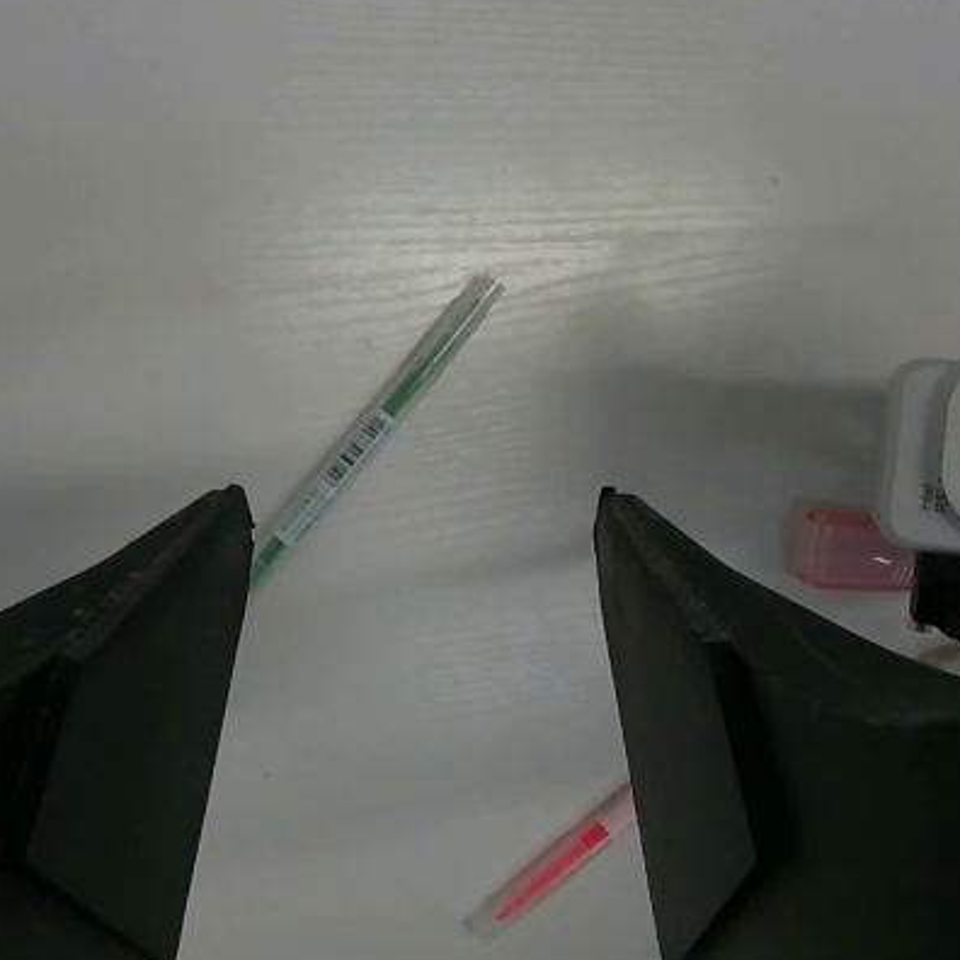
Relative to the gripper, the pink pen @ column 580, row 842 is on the right.
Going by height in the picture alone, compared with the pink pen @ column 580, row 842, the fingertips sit higher.
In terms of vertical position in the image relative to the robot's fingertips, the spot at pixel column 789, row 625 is further down.
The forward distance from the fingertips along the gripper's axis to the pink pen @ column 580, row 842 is 0.7 centimetres.
